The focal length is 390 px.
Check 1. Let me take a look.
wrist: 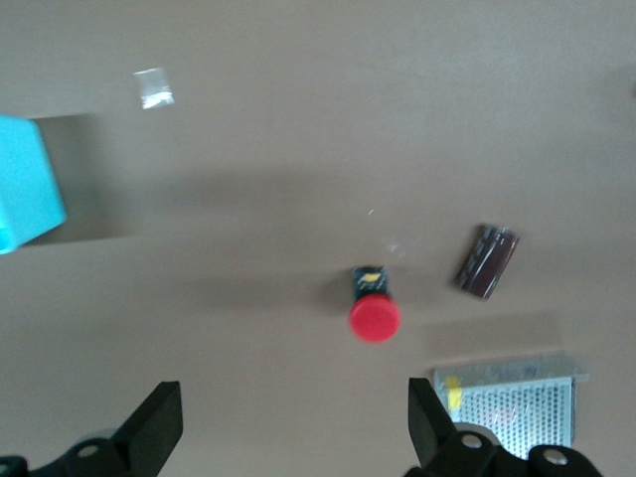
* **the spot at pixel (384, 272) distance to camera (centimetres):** 34.3
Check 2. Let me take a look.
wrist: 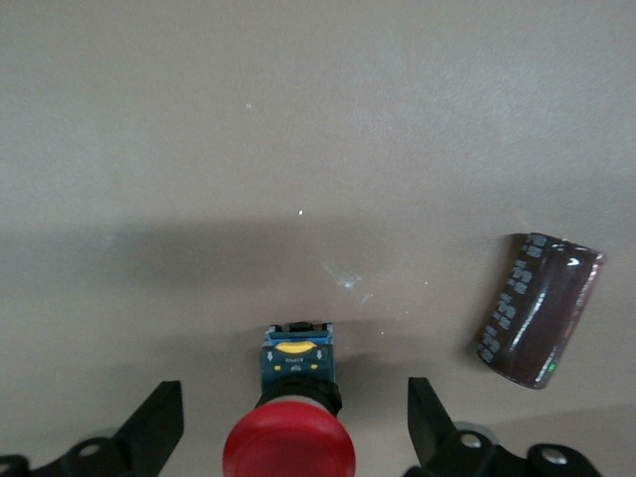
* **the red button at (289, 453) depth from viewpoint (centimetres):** 10.7
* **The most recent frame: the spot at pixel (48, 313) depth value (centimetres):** 18.2
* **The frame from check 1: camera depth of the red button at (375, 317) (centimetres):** 29.2
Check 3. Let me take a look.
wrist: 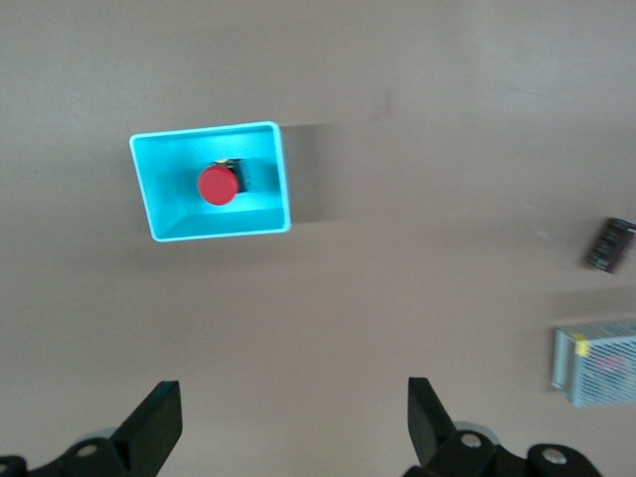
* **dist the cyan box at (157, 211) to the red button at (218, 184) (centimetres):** 8.2
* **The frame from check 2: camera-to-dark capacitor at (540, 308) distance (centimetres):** 16.1
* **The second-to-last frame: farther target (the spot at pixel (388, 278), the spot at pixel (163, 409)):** spot at pixel (388, 278)
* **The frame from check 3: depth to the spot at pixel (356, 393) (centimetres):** 54.2
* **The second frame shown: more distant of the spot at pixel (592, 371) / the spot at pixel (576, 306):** spot at pixel (592, 371)
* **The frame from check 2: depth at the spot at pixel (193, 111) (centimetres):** 16.8
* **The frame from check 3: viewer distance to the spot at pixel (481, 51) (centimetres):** 39.9
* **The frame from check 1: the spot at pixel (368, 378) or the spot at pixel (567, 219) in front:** spot at pixel (567, 219)
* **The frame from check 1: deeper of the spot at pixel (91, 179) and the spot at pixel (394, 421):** spot at pixel (394, 421)
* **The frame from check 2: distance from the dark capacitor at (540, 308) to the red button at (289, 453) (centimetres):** 11.9
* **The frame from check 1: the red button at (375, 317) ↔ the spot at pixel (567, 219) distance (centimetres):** 20.1
